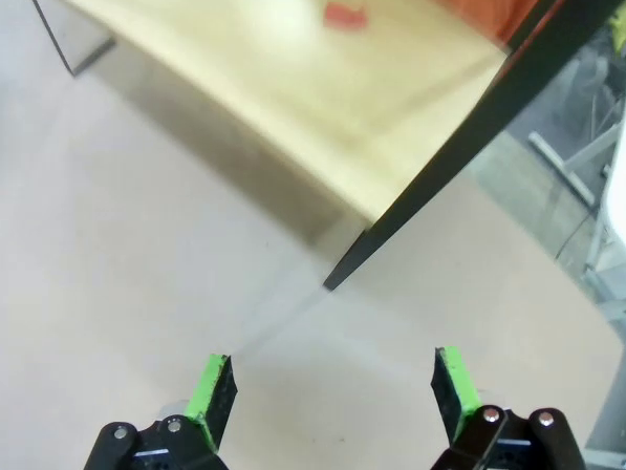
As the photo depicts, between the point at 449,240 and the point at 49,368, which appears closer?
the point at 49,368

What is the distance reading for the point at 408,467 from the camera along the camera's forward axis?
0.313m

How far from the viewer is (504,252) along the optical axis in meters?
0.391

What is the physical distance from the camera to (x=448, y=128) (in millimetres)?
223

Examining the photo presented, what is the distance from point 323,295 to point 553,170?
5.550 ft

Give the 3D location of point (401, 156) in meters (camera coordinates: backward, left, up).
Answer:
(-0.211, -0.051, 0.045)

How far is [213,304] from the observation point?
33.2 cm

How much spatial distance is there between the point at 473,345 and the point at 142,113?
17.04 inches

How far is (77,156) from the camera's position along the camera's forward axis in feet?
1.144

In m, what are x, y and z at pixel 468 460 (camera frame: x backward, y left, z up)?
(-0.076, -0.038, -0.055)

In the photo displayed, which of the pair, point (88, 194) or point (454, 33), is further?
point (88, 194)

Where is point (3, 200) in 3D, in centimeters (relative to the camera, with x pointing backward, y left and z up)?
(-32.2, 34.6, 4.1)

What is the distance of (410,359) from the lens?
1.127ft

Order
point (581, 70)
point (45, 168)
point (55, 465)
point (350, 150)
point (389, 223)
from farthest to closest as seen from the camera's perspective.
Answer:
point (581, 70) → point (45, 168) → point (55, 465) → point (350, 150) → point (389, 223)

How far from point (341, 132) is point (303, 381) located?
223 mm

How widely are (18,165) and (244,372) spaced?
345 mm

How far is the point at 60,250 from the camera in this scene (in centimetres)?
32.1

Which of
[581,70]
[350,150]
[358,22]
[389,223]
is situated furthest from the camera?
[581,70]

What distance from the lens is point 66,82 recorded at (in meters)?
0.371

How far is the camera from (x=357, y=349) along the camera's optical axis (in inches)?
13.35

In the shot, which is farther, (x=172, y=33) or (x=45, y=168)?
(x=45, y=168)

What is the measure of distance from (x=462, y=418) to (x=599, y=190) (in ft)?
6.696

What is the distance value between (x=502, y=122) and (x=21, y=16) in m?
0.670
